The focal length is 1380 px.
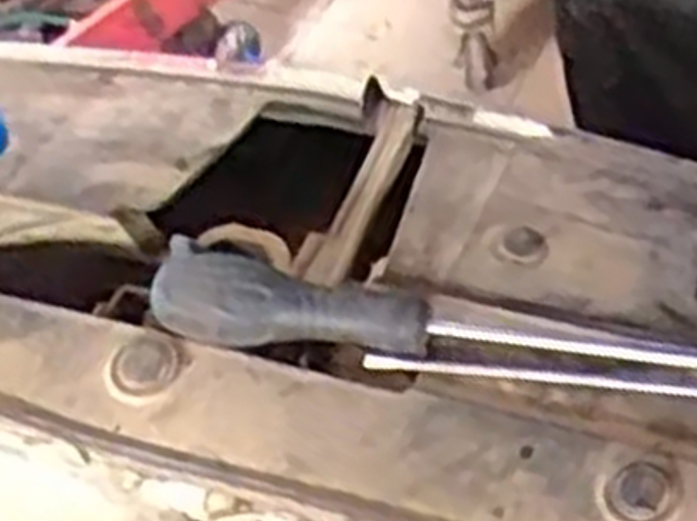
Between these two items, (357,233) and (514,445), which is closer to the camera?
(514,445)

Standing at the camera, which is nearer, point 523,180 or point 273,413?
point 273,413

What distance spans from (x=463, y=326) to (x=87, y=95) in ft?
0.75

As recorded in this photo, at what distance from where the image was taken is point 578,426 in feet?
1.58

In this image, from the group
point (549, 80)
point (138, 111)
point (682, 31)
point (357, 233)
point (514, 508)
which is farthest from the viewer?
point (549, 80)

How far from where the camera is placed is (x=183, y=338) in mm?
528

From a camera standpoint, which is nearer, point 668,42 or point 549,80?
point 668,42

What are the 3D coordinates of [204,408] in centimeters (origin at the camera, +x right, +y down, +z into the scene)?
(-5.3, 5.4, 51.1)

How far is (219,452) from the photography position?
1.627 ft

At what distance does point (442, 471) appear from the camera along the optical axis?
477 millimetres

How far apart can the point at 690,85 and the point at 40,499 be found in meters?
0.38

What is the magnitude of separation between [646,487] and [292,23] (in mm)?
1434

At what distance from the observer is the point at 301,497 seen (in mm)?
480

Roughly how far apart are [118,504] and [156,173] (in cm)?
14.3

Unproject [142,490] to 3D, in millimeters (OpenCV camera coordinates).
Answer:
(-78, 88, 529)

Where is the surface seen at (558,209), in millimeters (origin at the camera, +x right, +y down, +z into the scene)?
(84, -20, 549)

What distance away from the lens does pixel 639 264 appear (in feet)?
1.72

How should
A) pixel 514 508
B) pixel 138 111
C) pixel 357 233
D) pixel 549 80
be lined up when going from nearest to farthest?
1. pixel 514 508
2. pixel 357 233
3. pixel 138 111
4. pixel 549 80

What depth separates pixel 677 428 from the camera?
0.48 meters

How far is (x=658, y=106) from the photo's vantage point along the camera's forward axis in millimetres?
729

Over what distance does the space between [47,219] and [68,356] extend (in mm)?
77

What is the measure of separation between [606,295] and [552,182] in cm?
6.6

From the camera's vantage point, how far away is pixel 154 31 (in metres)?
1.65
